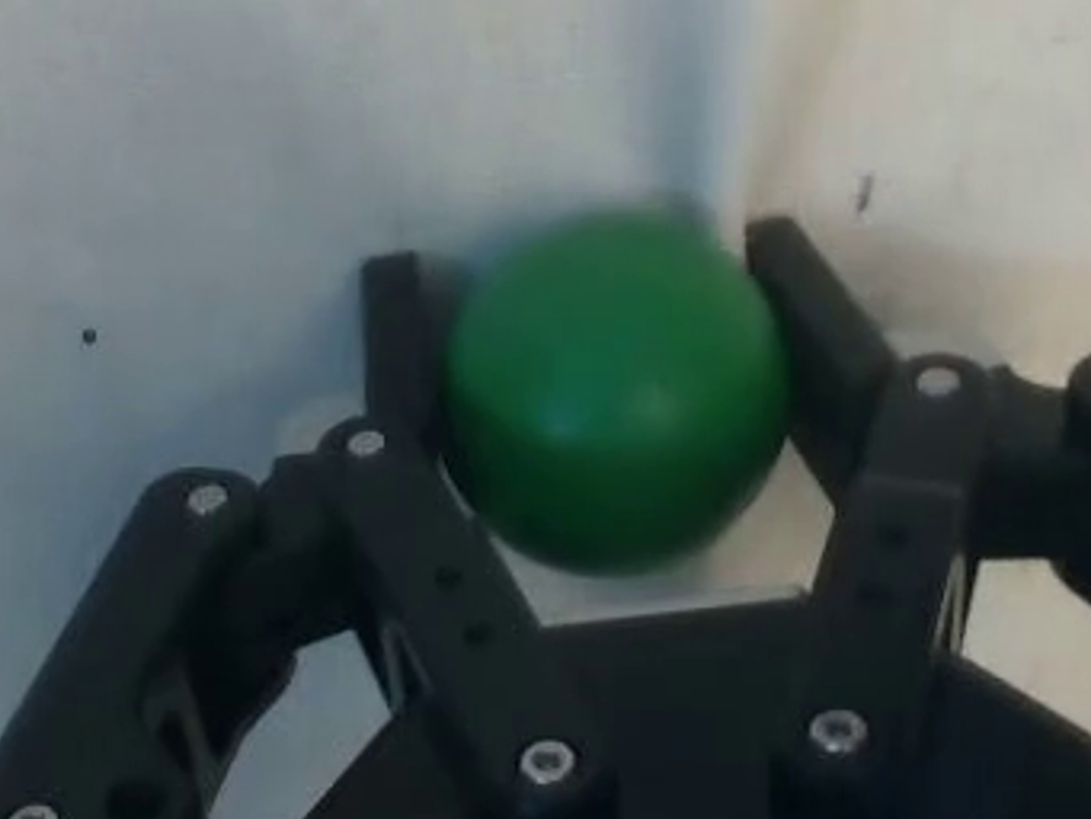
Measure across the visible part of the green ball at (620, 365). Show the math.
Physical size ~ 4.5 cm
Opposite edges: (620, 209), (620, 574)
Size in pixels = 574 - 209 = 365 px
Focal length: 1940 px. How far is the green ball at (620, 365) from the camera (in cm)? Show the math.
Depth = focal length * physical size / size in pixels = 1940 * 4.5 / 365 = 23.9 cm
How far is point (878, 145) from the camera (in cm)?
24.0
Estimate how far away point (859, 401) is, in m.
0.22
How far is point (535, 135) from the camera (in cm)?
24.1
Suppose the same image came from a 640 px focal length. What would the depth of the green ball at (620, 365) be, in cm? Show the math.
Depth = focal length * physical size / size in pixels = 640 * 4.5 / 365 = 7.9 cm
